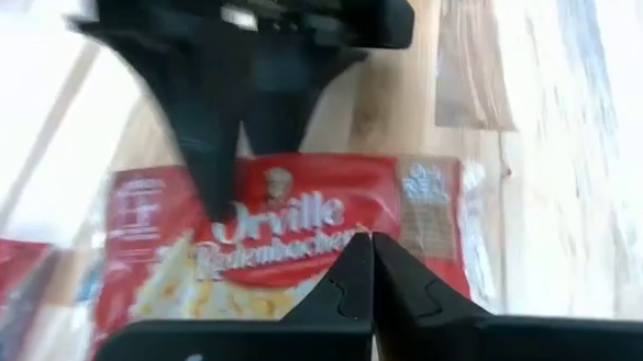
Which is the more distant of the point at (608,78) and the point at (8,101)? -> the point at (8,101)
Which is the more distant of the point at (380,92) and the point at (402,250)? -> the point at (380,92)
Which is the more distant of the point at (131,41) and the point at (56,326)? -> the point at (56,326)
